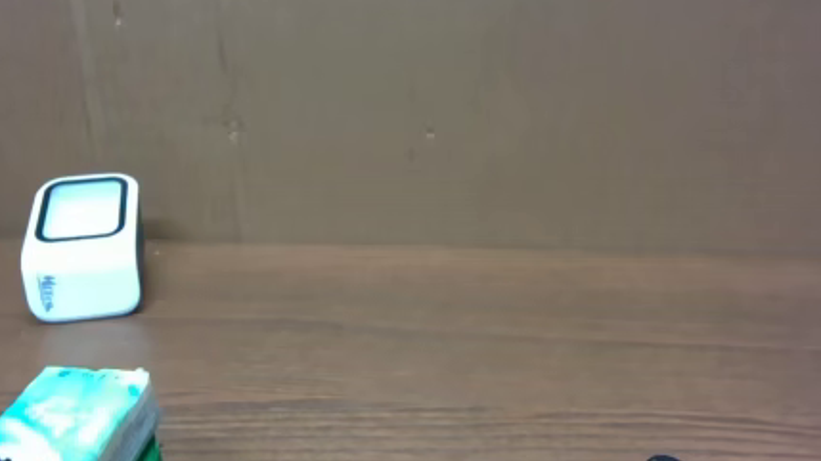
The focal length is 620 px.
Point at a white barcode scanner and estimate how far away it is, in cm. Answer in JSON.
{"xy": [81, 259], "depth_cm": 49.2}
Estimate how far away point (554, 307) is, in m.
0.514
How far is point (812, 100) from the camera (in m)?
0.525
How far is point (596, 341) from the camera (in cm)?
46.5
